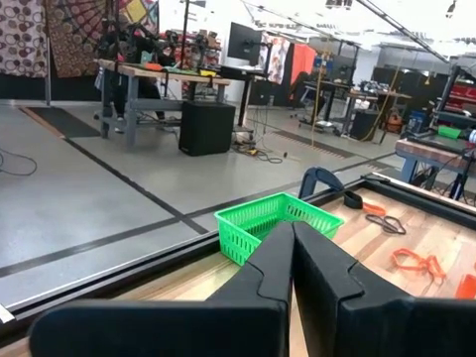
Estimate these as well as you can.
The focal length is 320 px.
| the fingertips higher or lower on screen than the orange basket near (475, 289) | higher |
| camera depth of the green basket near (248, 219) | 454 millimetres |
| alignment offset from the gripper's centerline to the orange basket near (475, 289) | 230 millimetres to the right, 185 millimetres down |
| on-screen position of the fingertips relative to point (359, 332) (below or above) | above |
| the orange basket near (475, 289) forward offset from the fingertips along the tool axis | 204 millimetres |
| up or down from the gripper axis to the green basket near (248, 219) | down |
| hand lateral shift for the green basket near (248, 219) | 34 millimetres to the left |
